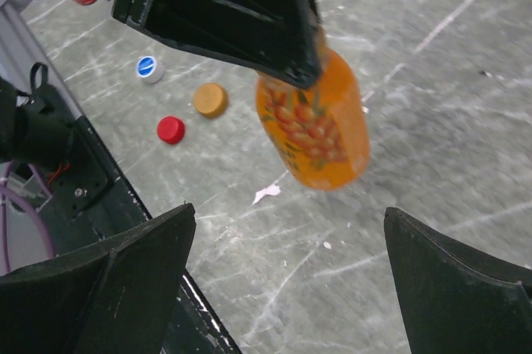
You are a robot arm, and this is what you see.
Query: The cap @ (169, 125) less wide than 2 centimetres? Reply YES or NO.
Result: NO
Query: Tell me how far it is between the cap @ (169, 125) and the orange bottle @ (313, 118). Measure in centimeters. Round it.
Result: 26
